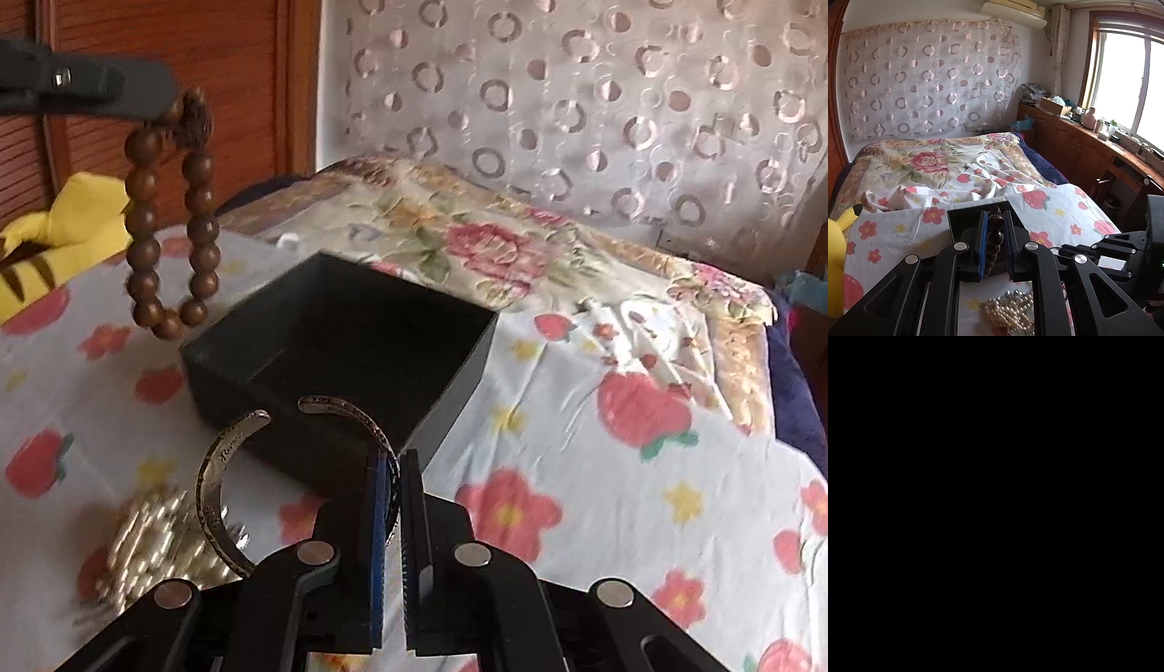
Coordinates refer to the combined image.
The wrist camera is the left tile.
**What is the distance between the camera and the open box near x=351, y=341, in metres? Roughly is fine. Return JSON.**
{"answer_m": 0.30}

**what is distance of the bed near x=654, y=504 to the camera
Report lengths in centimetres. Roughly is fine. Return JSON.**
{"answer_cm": 23}

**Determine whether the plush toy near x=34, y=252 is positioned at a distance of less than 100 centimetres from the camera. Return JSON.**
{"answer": true}

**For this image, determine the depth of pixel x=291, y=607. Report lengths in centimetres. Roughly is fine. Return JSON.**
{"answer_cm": 6}

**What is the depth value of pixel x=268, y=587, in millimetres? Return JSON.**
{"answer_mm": 64}

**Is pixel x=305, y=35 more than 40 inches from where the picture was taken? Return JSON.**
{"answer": true}

